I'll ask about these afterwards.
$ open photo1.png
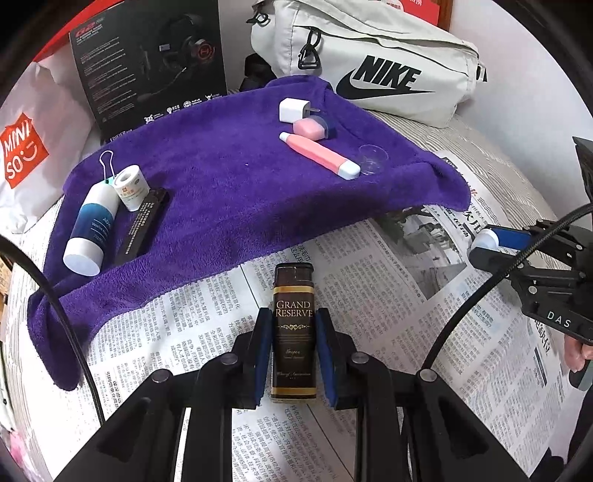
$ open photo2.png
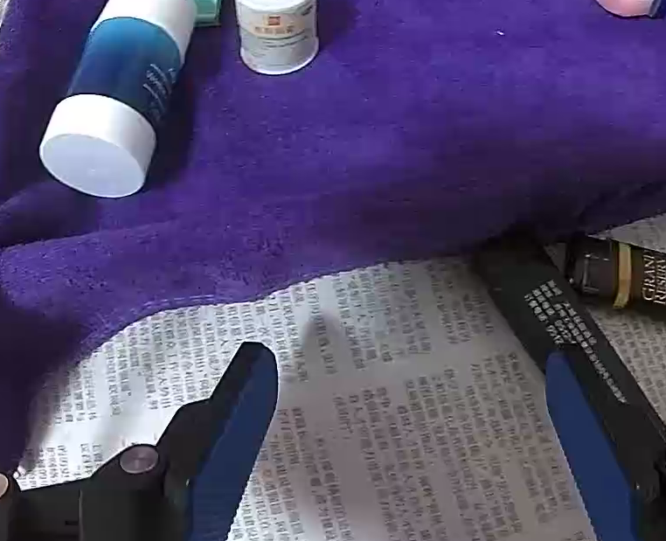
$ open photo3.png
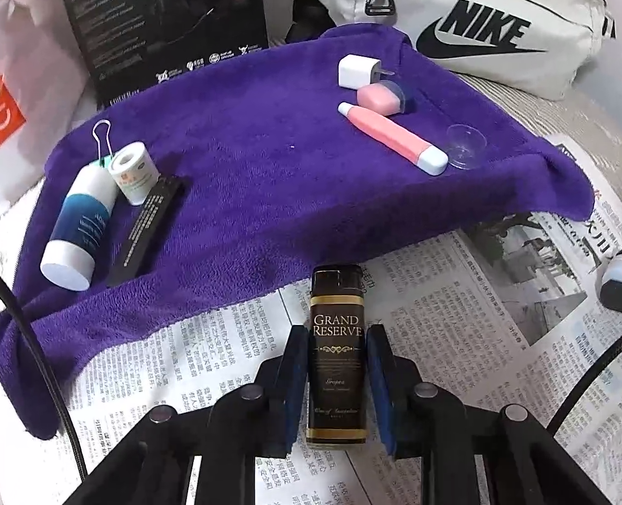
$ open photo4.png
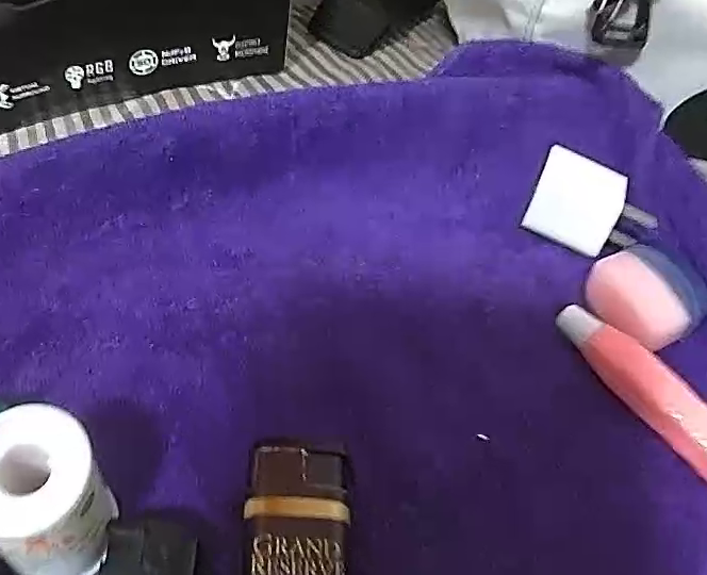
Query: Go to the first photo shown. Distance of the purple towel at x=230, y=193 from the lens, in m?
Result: 0.171 m
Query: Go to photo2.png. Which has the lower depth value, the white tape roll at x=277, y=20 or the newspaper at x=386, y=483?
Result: The newspaper
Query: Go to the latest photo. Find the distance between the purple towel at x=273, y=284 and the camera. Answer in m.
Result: 0.191 m
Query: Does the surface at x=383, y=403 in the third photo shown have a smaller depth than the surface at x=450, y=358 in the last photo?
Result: Yes
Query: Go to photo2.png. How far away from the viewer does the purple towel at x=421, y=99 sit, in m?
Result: 0.183 m
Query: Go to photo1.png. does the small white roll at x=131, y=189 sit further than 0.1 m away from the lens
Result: Yes
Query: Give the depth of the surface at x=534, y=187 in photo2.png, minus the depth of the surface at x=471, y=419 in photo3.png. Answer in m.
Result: 0.068 m
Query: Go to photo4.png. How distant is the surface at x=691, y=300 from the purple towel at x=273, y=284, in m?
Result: 0.132 m
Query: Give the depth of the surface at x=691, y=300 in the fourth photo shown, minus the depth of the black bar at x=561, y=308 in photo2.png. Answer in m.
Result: 0.051 m
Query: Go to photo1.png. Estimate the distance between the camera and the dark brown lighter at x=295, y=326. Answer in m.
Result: 0.115 m
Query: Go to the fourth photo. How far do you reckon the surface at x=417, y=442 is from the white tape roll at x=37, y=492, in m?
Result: 0.092 m
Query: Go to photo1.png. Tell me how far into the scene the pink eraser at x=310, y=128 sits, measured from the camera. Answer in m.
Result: 0.196 m
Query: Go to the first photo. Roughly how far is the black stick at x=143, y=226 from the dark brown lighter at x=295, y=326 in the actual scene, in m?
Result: 0.130 m
